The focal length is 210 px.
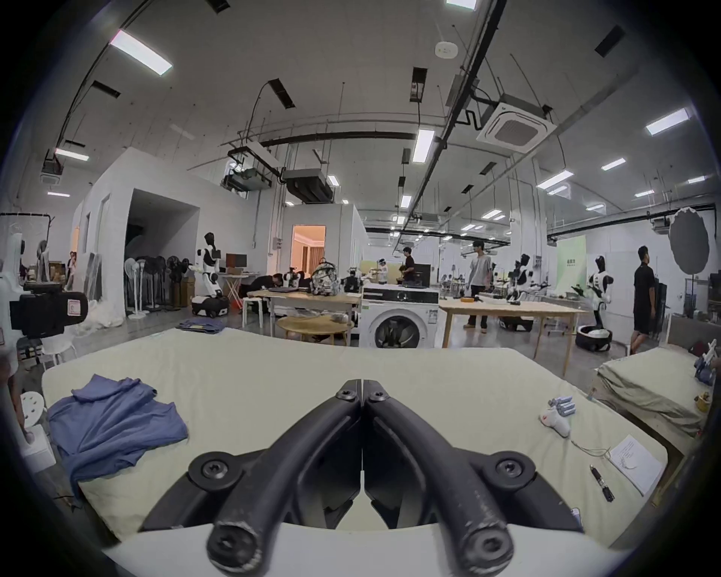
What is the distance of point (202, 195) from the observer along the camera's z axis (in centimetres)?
396.0

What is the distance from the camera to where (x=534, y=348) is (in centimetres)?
253.4

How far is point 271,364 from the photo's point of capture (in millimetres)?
794

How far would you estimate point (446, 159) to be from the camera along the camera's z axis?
6.297 meters

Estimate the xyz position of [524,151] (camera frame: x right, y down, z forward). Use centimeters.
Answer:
(284.4, -237.7, 245.2)

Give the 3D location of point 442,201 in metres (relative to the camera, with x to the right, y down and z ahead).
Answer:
(3.456, -3.700, 8.121)

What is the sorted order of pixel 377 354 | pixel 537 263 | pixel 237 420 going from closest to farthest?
pixel 237 420 < pixel 377 354 < pixel 537 263

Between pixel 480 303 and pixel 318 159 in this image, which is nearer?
pixel 480 303

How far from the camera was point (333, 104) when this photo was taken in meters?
4.046

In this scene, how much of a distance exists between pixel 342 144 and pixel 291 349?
7152mm

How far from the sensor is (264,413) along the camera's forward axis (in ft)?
1.580

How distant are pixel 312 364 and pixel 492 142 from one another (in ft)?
13.189

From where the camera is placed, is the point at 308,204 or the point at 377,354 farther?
the point at 308,204

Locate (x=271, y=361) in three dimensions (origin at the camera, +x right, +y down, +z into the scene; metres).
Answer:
(-0.375, 0.306, 0.816)

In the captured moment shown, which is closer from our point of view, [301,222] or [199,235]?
[199,235]

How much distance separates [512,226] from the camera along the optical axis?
18.391 ft

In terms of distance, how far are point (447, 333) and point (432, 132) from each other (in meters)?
3.297

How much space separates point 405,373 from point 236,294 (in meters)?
4.557

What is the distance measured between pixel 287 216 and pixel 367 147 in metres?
3.578

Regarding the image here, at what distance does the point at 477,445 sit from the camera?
0.376m

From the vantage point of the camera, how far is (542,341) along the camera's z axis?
275.8cm

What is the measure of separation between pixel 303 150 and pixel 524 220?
7.703m

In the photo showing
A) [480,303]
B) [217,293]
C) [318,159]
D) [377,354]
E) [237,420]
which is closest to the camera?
[237,420]
